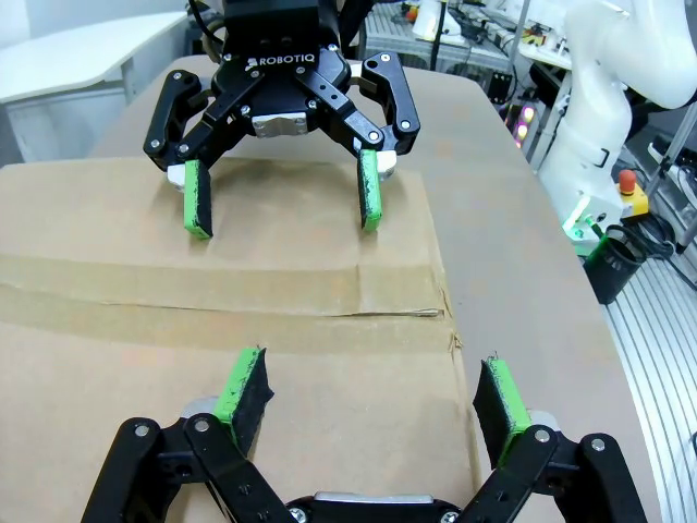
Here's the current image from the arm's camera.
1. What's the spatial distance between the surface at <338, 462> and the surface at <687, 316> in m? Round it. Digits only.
0.76
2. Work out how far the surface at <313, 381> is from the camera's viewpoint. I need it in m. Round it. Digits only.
0.15
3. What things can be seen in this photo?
Two black grippers with green-edged fingertips, a large taped sheet of brown cardboard or paper on a table, a white robot arm, a red and yellow button, a black cup-like container and some cluttered equipment are in view.
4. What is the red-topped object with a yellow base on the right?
An emergency stop button
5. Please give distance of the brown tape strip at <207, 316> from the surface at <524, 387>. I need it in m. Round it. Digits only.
0.24
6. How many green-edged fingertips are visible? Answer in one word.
Four
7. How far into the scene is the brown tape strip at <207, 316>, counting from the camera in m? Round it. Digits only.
0.17
